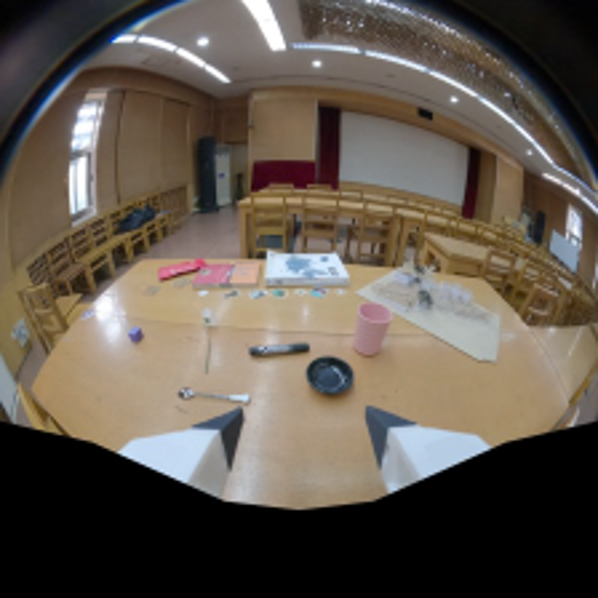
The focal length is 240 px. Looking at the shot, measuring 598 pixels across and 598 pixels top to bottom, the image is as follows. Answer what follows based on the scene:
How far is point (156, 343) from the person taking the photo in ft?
1.676

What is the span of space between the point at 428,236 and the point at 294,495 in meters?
1.919

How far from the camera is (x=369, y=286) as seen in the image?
31.59 inches

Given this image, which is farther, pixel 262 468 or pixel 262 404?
pixel 262 404

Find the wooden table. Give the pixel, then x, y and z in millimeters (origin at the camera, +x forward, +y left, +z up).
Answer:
(108, 380), at (381, 450, -188)

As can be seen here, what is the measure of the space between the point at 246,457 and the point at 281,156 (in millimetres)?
6099

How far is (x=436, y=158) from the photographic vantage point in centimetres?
516.5

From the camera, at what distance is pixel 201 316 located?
620 mm

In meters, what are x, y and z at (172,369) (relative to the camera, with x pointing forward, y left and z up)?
(0.449, 0.282, -0.154)

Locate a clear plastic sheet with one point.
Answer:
(441, 311)

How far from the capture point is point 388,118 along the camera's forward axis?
15.607 ft

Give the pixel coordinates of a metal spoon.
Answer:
[214, 396]

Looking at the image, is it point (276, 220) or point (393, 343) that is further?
point (276, 220)

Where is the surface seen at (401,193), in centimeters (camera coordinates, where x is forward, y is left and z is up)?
(600.2, -308.4, 322.5)

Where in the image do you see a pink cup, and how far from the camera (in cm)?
[372,329], 47.3 cm

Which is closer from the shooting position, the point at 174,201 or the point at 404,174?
the point at 174,201

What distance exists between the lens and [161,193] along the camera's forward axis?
148.55 inches

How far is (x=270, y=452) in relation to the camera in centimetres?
32.0

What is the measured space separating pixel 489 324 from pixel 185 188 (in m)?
6.073

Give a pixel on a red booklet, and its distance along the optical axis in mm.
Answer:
[180,270], 838 mm

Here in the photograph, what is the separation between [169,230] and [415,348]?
4.693m

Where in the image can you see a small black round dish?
(329, 375)

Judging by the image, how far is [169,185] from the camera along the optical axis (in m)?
3.974
